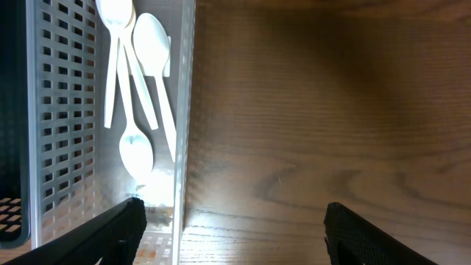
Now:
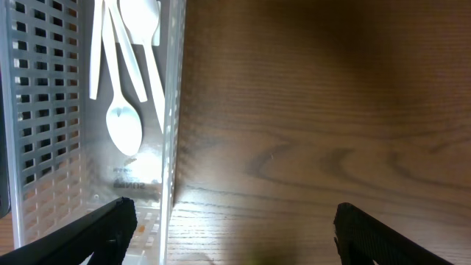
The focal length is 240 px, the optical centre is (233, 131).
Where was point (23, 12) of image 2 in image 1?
[49, 55]
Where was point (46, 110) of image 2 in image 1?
[65, 141]
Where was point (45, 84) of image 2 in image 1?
[66, 116]
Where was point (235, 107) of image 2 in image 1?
[242, 132]
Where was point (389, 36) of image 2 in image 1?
[388, 61]
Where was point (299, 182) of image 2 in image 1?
[307, 205]
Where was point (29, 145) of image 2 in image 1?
[50, 175]
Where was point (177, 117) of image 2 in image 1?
[187, 143]
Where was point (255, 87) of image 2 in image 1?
[260, 112]
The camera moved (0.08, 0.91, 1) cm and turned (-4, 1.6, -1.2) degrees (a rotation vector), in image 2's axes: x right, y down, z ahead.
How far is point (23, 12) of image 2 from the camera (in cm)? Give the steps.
Match in image 1: (49, 55)
Lens distortion: small
With the camera's turn undone = (49, 55) rotated by (4, -1.6, 1.2) degrees = (35, 30)
Parallax in y = 30 - 12 = 18 px
Pixels from centre = 30 - 131 = -101 px
Depth = (focal length * move down - pixels from centre * move ahead) / parallax = (240 * 0.91 - (-101) * 1) / 18 = (218.4 - (-101)) / 18 = 319.4 / 18 = 17.7 cm
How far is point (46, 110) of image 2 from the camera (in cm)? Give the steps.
Match in image 1: (65, 141)
Lens distortion: small
With the camera's turn undone = (65, 141) rotated by (4, -1.6, 1.2) degrees = (55, 121)
Parallax in y = 121 - 110 = 11 px
Pixels from centre = 121 - 131 = -10 px
Depth = (focal length * move down - pixels from centre * move ahead) / parallax = (240 * 0.91 - (-10) * 1) / 11 = (218.4 - (-10)) / 11 = 228.4 / 11 = 20.8 cm
